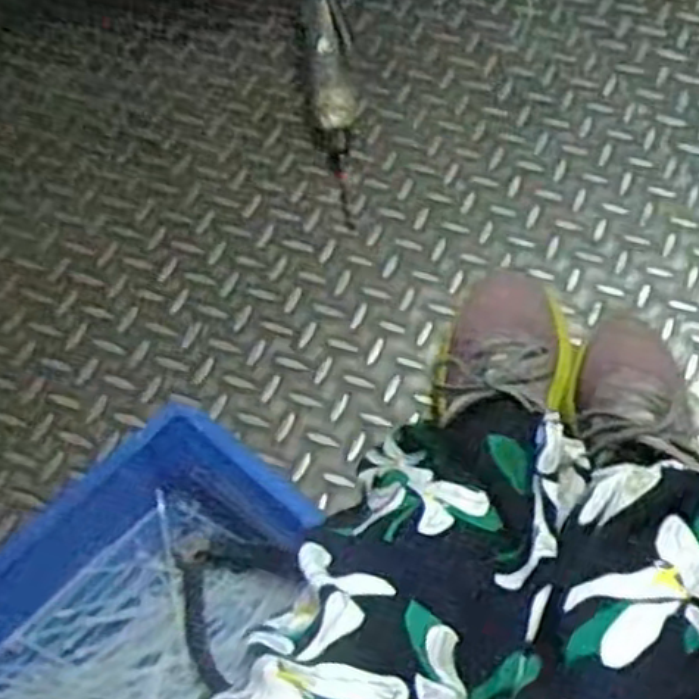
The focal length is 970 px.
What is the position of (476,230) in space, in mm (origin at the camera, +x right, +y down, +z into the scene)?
(117, -110, 903)

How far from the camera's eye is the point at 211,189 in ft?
3.040

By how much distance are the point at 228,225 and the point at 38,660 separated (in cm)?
41.8

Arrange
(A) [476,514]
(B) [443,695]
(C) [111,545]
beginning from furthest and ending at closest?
(C) [111,545] → (A) [476,514] → (B) [443,695]

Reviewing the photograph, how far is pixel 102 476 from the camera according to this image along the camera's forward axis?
703mm

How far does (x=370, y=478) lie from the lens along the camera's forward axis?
62.6 cm

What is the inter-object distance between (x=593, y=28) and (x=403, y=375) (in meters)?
0.462

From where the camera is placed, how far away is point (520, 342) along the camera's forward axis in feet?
2.296

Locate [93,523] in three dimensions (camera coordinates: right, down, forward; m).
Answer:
(-0.192, 0.130, 0.724)

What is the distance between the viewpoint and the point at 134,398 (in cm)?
83.6

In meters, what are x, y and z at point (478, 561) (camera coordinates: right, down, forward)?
(0.076, 0.125, 0.569)

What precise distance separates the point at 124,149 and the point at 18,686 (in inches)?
22.30

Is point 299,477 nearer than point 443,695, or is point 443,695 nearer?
point 443,695

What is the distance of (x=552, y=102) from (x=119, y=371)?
1.632 ft

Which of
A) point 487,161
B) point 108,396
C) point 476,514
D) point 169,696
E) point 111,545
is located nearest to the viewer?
point 476,514

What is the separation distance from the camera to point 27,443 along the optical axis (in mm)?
822

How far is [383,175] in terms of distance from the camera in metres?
0.947

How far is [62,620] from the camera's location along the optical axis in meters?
0.729

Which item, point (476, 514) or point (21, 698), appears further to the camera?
point (21, 698)

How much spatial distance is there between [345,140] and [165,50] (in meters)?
0.214

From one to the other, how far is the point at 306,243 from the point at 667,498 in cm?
43.8

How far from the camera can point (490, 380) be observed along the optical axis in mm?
690
